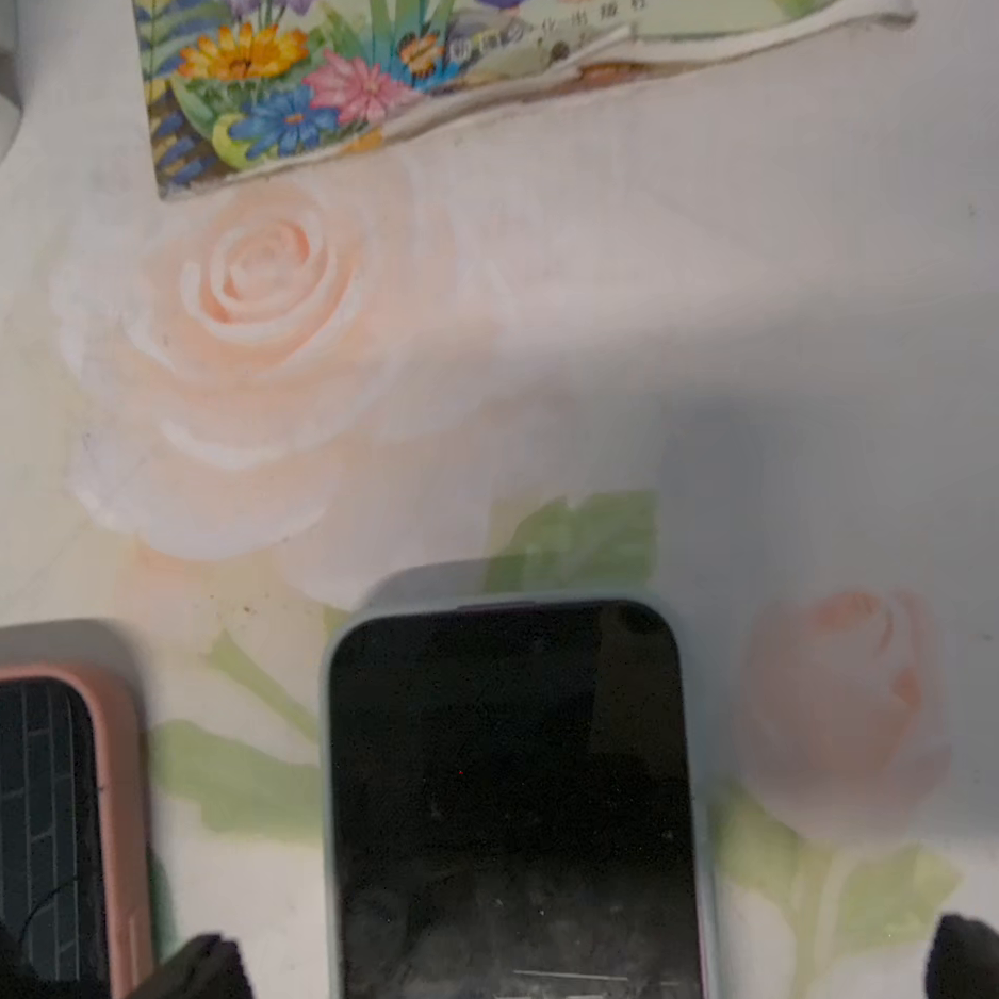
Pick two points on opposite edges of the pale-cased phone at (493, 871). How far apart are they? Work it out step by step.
True span ≈ 7.6 cm
Endpoints: (327, 876), (710, 866)
Span in pixels = √((710 - 327)² + (876 - 866)²) = 383 px
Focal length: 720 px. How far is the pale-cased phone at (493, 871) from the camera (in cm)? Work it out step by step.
Depth = focal length × true span / span in pixels = 720 × 7.6 / 383 = 14.3 cm
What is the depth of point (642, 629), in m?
0.142
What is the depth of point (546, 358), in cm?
15.8
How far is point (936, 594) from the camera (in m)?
0.148
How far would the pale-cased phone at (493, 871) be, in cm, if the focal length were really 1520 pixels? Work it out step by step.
Depth = focal length × true span / span in pixels = 1520 × 7.6 / 383 = 30.2 cm
